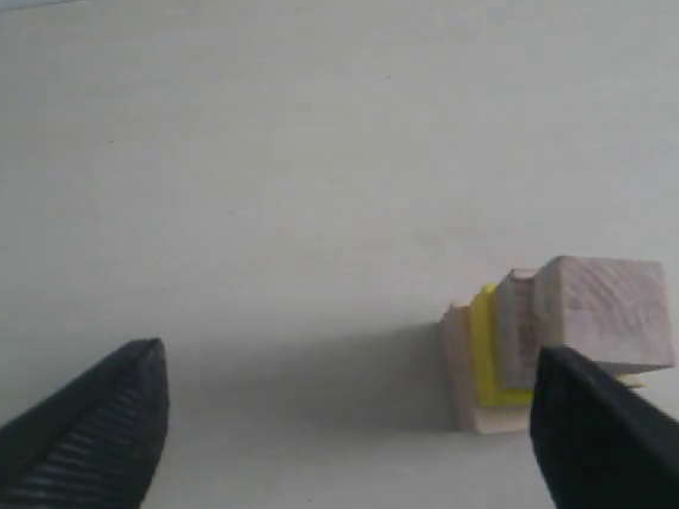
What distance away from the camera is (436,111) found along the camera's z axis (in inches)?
19.33

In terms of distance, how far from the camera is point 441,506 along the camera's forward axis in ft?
1.348

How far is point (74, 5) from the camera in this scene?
536mm

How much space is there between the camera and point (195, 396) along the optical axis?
17.25 inches

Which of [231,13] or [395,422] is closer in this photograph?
[395,422]

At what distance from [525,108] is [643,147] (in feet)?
0.324

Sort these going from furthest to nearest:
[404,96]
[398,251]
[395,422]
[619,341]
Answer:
[404,96] → [398,251] → [395,422] → [619,341]

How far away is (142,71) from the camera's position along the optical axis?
514 millimetres

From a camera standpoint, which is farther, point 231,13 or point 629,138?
point 231,13

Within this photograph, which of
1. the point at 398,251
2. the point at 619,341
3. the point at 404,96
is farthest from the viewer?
the point at 404,96

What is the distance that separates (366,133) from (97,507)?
423mm

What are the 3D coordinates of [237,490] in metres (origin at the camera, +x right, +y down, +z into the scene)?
(-0.071, 0.163, 0.420)

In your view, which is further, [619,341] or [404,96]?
[404,96]

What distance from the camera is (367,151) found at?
1.588 ft

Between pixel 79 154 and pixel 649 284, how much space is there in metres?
0.441

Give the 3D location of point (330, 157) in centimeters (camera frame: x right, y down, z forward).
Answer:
(-0.7, -8.1, 48.4)

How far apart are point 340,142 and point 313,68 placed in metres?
0.075

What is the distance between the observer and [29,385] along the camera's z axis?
1.464ft

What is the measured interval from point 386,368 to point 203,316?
0.144 m

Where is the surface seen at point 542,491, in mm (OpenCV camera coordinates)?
(138, 162, 410)

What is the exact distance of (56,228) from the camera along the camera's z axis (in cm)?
47.8

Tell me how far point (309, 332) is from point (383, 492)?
12.2 cm

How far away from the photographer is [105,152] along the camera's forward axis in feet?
1.622
